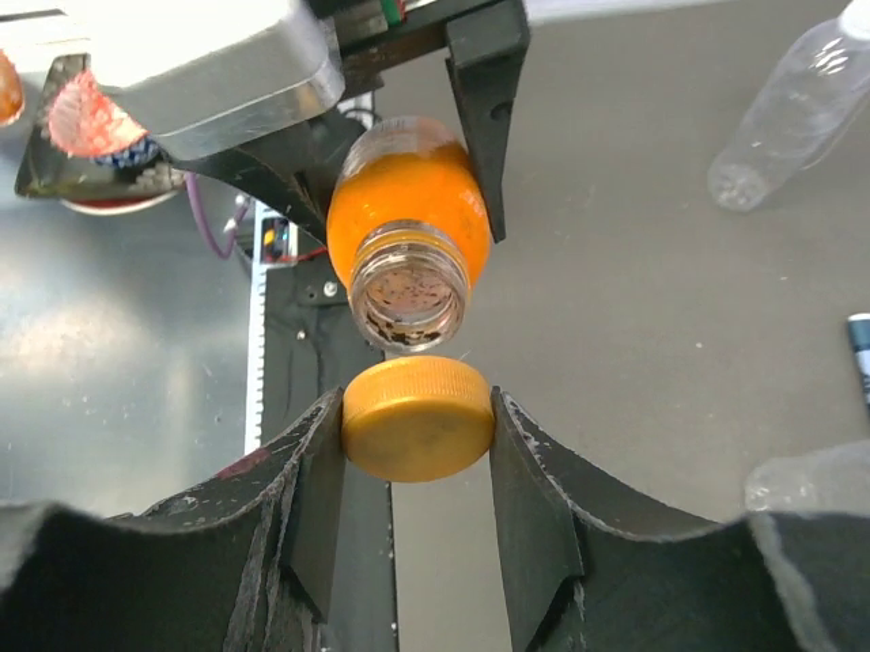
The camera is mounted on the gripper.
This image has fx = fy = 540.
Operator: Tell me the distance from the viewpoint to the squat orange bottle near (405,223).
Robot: 17.5 centimetres.
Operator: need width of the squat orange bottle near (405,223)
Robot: 5.9 centimetres.
